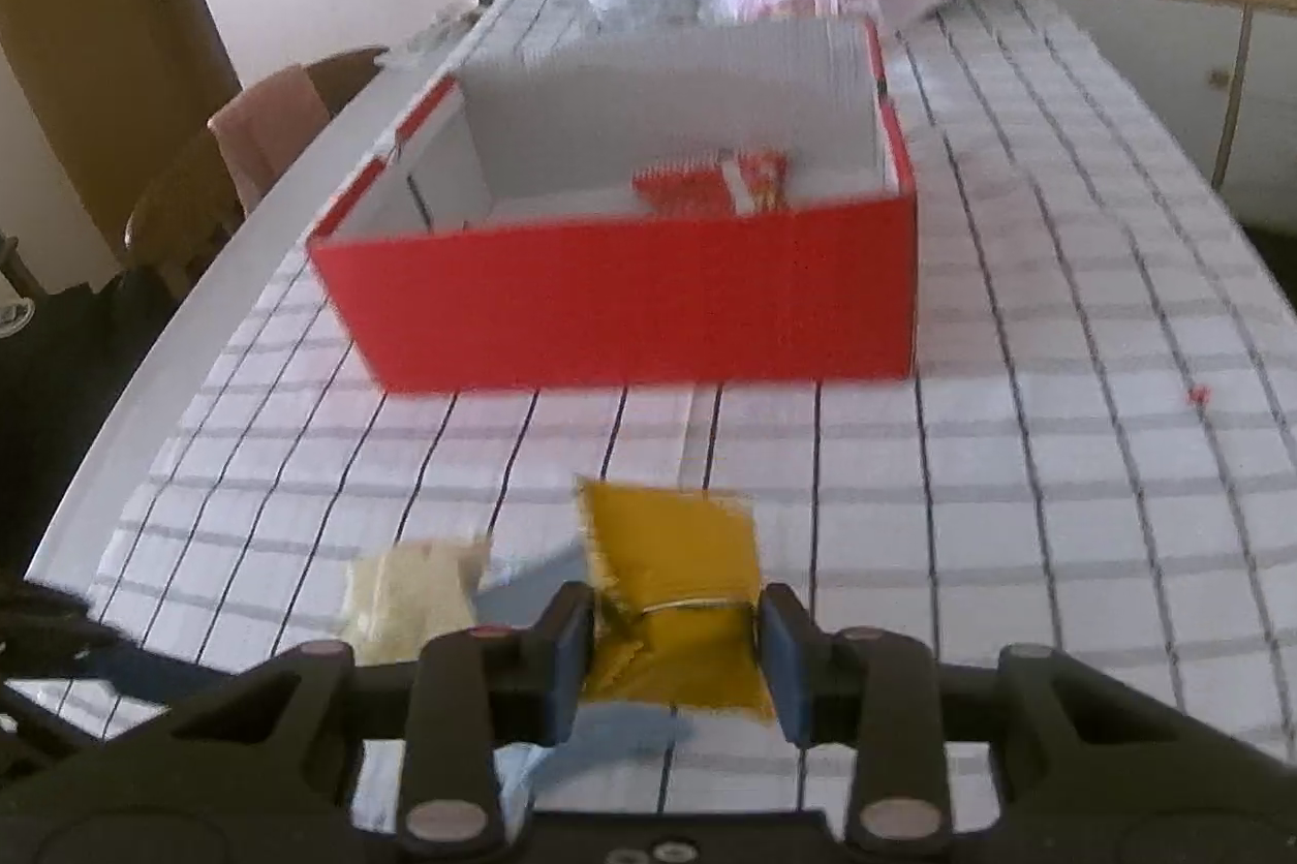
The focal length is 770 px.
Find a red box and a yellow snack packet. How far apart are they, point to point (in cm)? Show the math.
Red box: pixel (631, 294), depth ≈ 32.2 cm
Yellow snack packet: pixel (674, 543), depth ≈ 14.3 cm
Difference in the image plane ≈ 7.8 cm
Depth difference = 32.2 - 14.3 = 17.9 cm
Distance = √(difference in the image plane² + depth difference²) = √(7.8² + 17.9²) = 19.5 cm
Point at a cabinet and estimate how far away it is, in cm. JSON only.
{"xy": [1253, 58], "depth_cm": 67.5}
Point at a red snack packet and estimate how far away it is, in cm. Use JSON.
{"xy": [715, 181], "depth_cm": 43.8}
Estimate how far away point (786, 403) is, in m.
0.35
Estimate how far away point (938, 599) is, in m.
0.27
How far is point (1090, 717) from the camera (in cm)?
7.3
